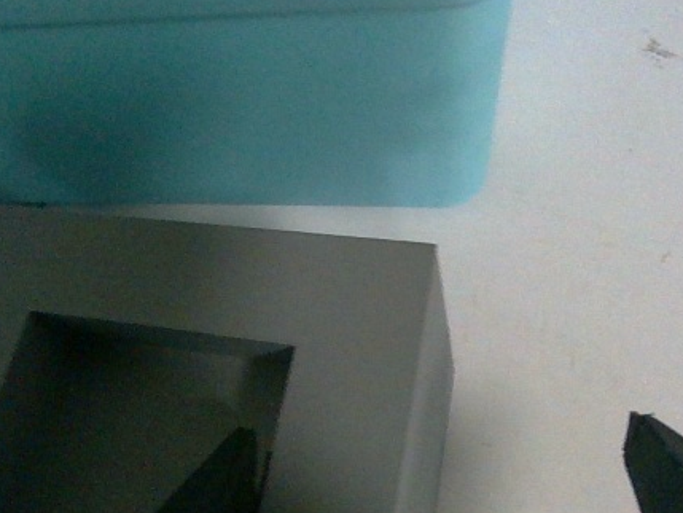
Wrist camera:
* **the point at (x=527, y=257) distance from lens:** 19 cm.
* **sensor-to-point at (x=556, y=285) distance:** 18 cm.
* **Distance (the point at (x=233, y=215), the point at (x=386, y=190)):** 5 cm.
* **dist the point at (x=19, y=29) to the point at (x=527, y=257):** 14 cm.
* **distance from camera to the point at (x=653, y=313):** 17 cm.
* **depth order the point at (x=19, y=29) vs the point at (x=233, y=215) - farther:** The point at (x=233, y=215).
